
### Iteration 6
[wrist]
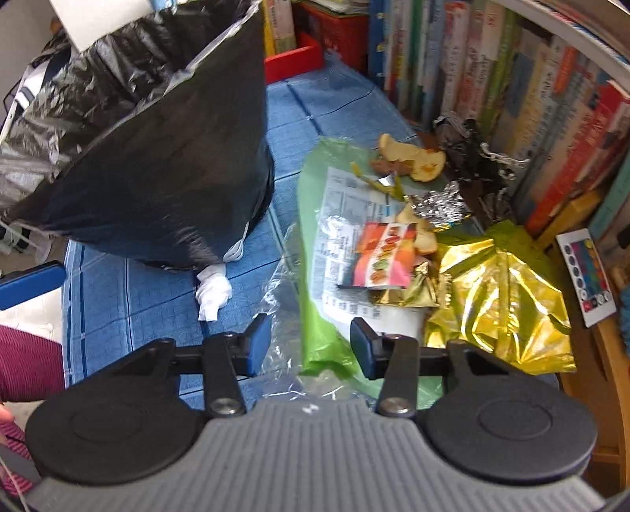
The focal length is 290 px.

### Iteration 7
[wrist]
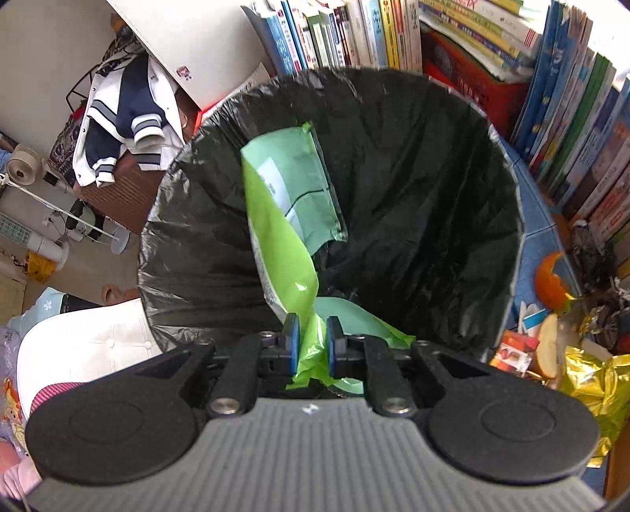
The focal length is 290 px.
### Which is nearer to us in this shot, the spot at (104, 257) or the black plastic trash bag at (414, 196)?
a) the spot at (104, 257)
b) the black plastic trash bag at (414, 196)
b

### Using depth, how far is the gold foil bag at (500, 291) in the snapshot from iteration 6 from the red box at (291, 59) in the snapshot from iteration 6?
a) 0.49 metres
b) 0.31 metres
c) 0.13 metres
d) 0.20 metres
a

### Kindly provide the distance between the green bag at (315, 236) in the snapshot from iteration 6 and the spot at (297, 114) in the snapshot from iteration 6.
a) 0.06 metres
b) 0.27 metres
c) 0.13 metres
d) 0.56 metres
b

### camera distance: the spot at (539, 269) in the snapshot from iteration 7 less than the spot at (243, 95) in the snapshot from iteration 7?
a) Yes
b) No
b

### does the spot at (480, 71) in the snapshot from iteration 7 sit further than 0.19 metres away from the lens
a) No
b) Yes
b

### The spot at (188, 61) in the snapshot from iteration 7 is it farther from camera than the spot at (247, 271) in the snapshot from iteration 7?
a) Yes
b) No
a

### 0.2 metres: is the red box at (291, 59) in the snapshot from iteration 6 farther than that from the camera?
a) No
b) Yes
b

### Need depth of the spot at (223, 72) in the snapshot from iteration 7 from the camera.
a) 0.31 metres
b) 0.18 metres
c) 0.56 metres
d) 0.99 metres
c

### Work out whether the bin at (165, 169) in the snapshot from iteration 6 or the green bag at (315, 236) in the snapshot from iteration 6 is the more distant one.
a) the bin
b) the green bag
b

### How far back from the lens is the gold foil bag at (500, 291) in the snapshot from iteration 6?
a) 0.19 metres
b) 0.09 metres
a

